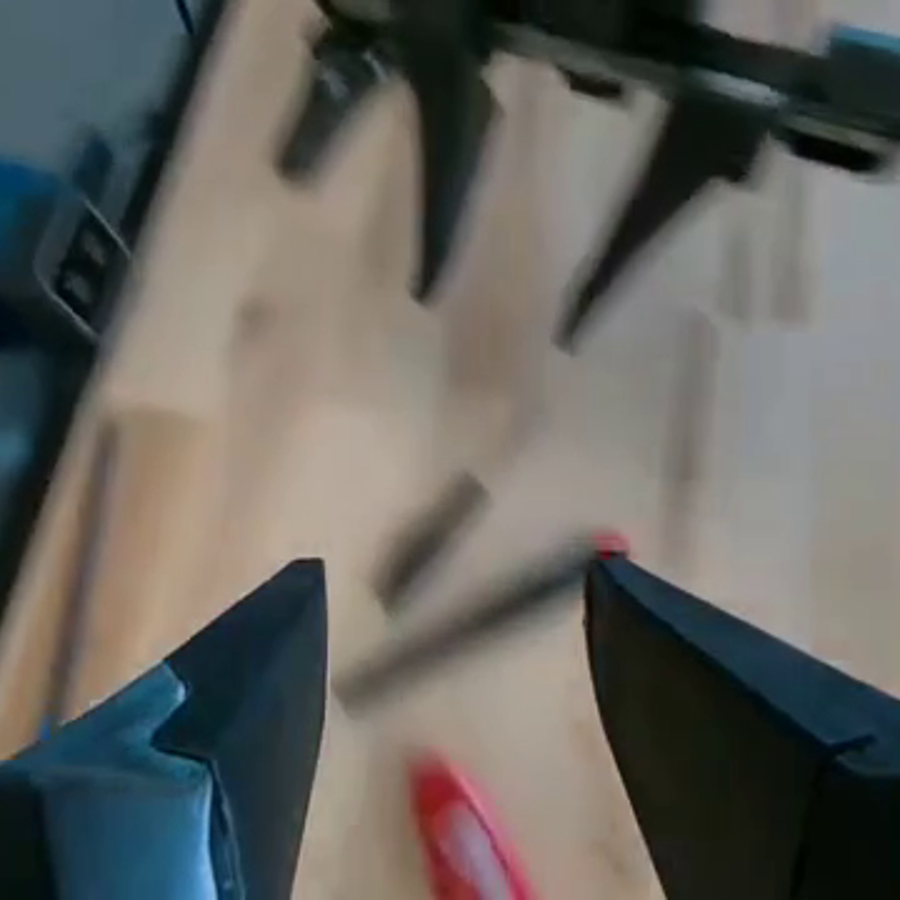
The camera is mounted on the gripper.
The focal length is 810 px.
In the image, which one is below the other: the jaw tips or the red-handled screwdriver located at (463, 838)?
the red-handled screwdriver located at (463, 838)

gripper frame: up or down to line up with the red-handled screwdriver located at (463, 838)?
down

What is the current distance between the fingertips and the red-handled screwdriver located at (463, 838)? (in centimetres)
16.9 centimetres

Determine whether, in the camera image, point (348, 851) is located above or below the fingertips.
below

